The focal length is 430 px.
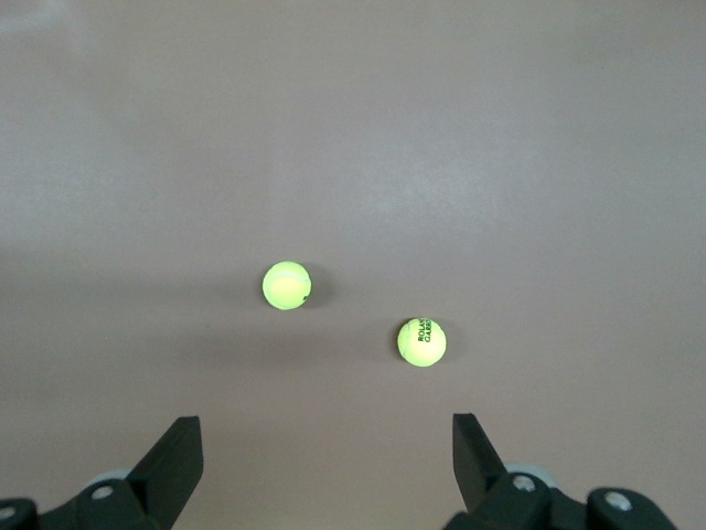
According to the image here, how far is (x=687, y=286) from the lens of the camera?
63.9 cm

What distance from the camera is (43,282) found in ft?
2.101

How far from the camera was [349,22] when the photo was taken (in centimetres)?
60.3

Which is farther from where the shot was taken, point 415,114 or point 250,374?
point 250,374

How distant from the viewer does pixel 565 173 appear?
624 millimetres

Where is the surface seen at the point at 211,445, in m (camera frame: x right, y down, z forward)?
(-0.227, 0.281, 0.668)

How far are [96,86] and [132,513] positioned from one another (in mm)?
688

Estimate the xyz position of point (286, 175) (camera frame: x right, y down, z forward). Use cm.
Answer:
(-10.2, -13.4, 62.5)

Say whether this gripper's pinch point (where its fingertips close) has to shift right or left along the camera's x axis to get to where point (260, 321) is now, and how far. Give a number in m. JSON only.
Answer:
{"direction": "left", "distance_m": 0.133}

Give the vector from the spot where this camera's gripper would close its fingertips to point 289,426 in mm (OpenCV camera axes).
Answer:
(-93, 190, 501)

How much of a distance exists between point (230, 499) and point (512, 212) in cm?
62.8

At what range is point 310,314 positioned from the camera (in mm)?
646

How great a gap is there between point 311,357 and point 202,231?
0.250 meters

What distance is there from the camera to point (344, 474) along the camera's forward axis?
67.2 cm

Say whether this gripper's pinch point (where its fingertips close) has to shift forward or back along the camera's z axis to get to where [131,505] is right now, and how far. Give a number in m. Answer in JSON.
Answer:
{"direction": "back", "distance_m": 0.064}

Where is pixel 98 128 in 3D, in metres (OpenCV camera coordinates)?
(-0.376, -0.202, 0.618)

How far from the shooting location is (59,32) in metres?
0.604

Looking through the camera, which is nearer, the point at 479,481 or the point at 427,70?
the point at 479,481

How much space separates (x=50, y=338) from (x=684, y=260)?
971 millimetres

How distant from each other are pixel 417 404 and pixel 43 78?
73.2 cm

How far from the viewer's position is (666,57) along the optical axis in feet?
1.989

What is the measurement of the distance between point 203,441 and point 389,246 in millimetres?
421

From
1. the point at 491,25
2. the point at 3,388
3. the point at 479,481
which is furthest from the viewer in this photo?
the point at 3,388

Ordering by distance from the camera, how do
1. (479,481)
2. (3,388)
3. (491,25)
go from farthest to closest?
(3,388) > (491,25) > (479,481)

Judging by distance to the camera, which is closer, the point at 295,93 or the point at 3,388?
the point at 295,93

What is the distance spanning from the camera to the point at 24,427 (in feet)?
2.180

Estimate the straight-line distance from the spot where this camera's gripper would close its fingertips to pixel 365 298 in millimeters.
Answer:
481
